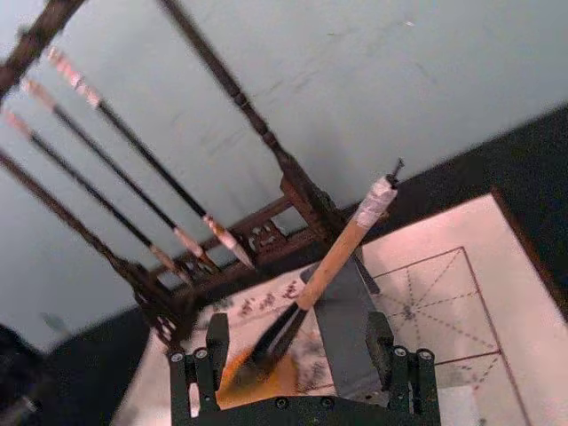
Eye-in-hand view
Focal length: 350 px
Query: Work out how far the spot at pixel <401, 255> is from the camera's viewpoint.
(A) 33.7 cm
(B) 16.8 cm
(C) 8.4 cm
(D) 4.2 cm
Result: (A)
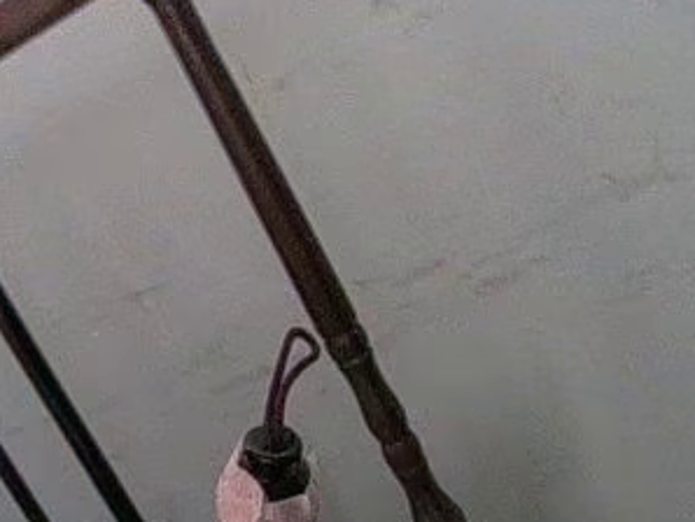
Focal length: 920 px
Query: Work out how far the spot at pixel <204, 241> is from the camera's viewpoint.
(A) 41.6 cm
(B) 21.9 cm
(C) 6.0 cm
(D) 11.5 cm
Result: (A)
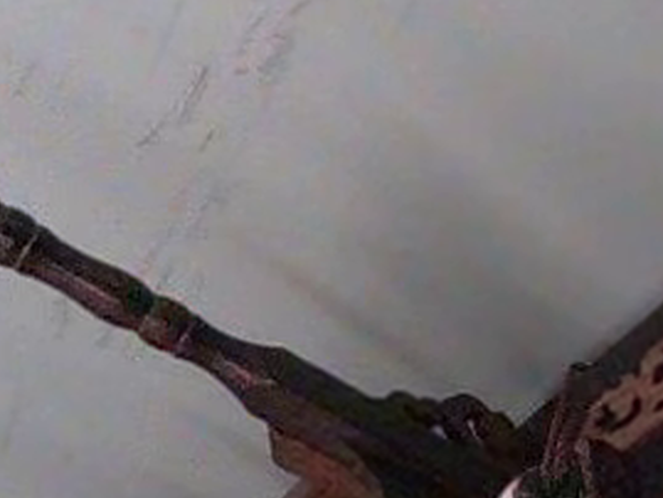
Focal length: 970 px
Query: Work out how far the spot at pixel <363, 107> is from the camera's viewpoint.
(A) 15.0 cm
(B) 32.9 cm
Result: (B)
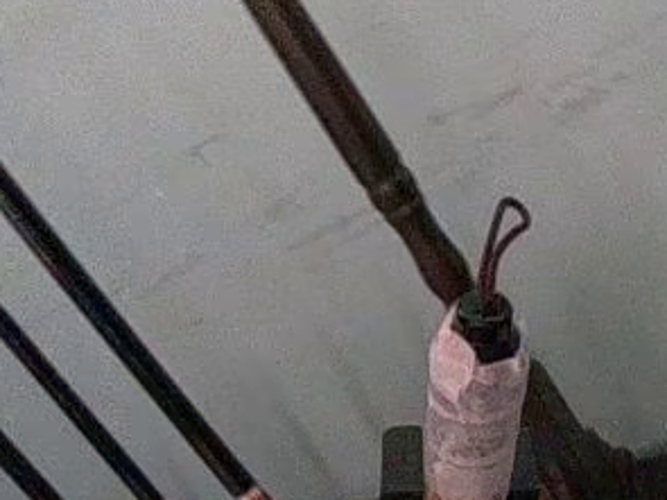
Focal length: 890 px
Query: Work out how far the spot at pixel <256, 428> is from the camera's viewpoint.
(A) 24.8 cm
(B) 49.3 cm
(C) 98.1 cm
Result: (B)
